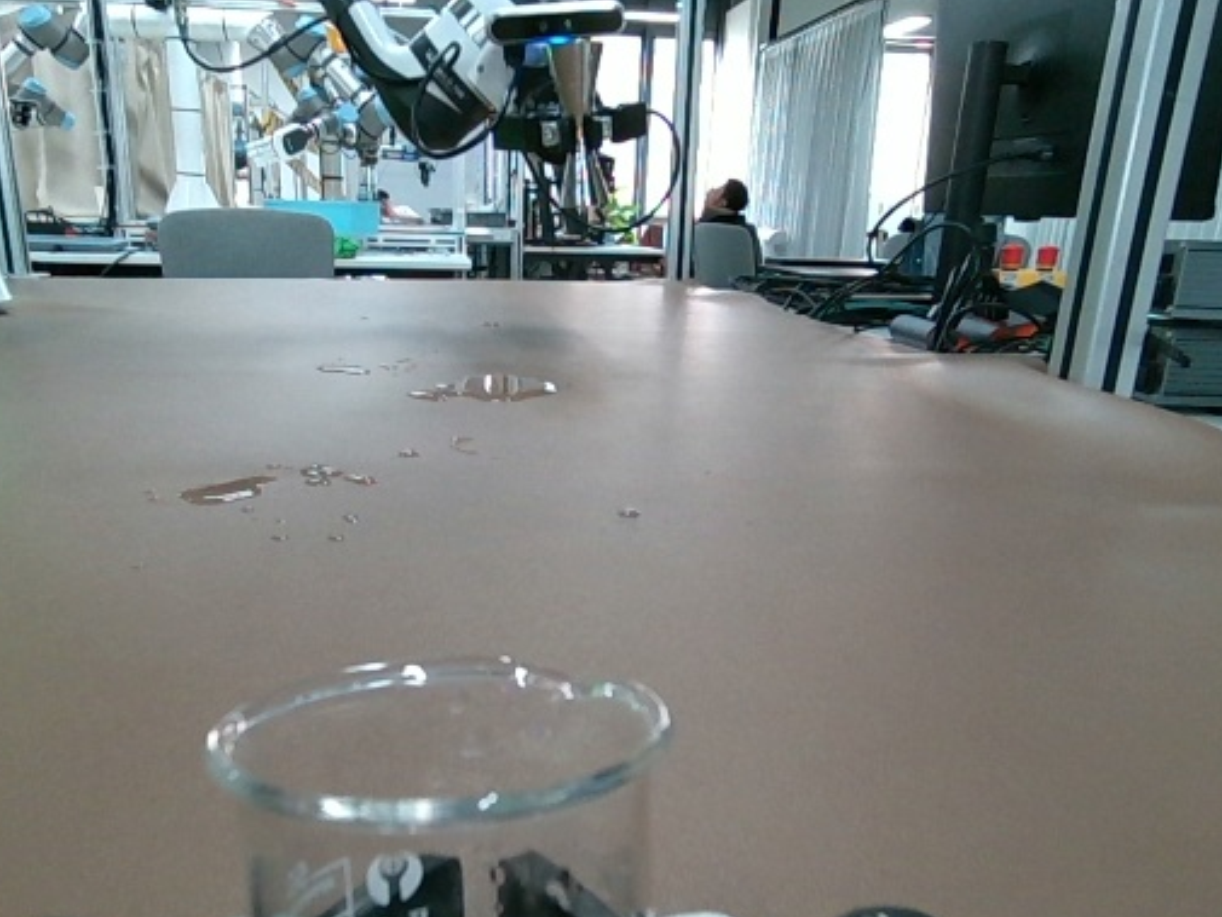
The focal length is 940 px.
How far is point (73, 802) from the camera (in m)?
0.189
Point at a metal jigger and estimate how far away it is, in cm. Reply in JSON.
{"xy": [574, 59], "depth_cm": 81.3}
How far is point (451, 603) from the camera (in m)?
0.291
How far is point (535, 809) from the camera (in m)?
0.112
